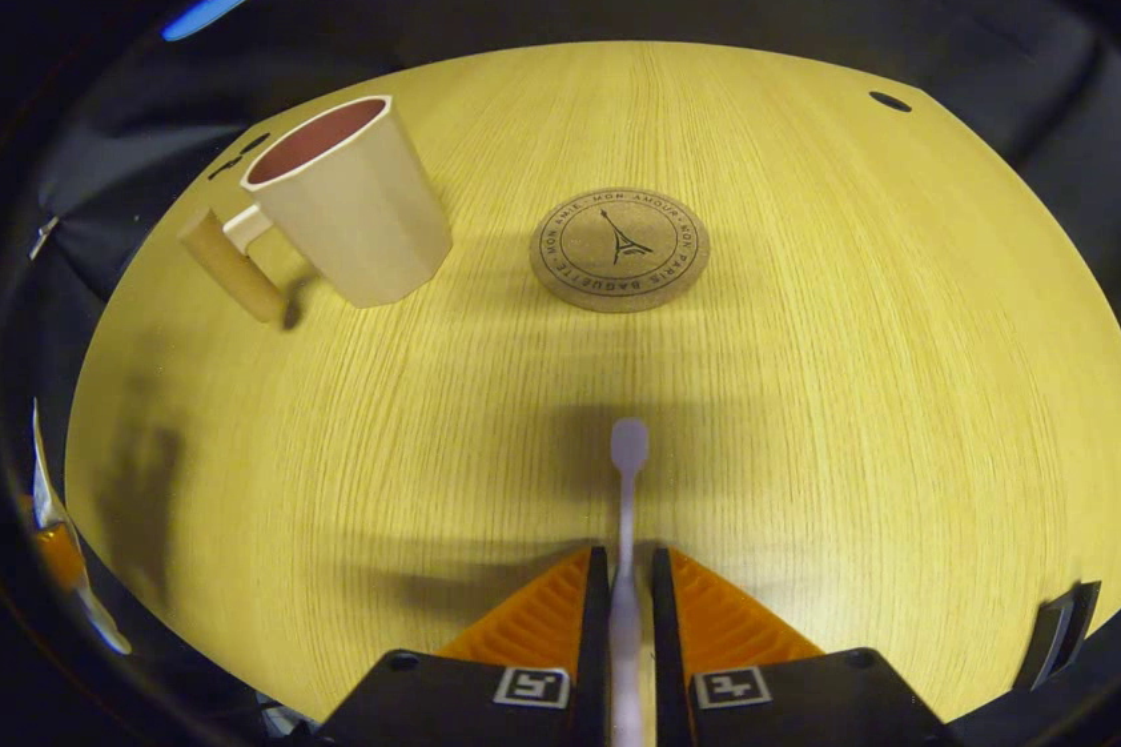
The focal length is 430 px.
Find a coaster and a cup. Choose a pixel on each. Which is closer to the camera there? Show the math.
Coaster: pixel (621, 241), depth ≈ 21.9 cm
Cup: pixel (337, 181), depth ≈ 13.0 cm
Depths: 13.0 < 21.9
Closer: cup
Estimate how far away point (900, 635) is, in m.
0.12
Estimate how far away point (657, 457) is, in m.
0.17
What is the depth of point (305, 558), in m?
0.15
